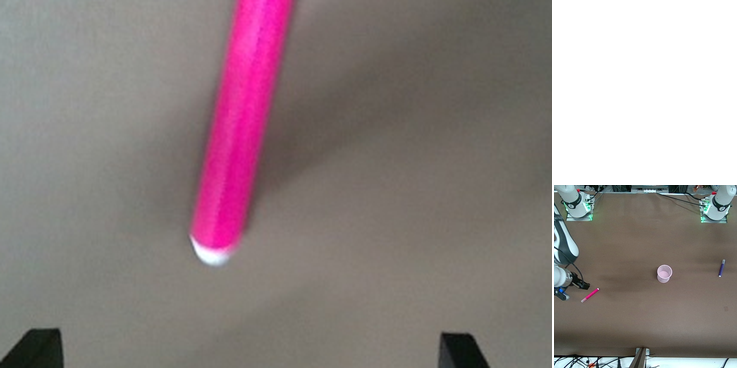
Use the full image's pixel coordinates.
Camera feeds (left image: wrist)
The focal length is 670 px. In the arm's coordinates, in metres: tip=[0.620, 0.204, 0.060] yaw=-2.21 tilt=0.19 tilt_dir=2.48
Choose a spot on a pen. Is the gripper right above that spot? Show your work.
Pen: at (253, 97)
Going straight down, the gripper lands at: (268, 228)
Offset right in the picture ≈ -0.003 m
Offset up in the picture ≈ 0.049 m
Picture right, in the arm's axes = (cos(yaw), sin(yaw)) = (cos(-2.21), sin(-2.21)) = (-0.597, -0.803)
Picture up, in the arm's axes = (-sin(yaw), cos(yaw)) = (0.803, -0.597)
Move = offset right · picture right + offset up · picture up = -0.003 · (-0.597, -0.803) + 0.049 · (0.803, -0.597) = (0.041, -0.027) m
Target = tip + move = (0.620, 0.204) + (0.041, -0.027) = (0.661, 0.177) m
Length of the move = √(0.041² + (-0.027)²) = 0.049 m
Lined up (within 0.02 m)? 0.049 ≥ 0.02, so no
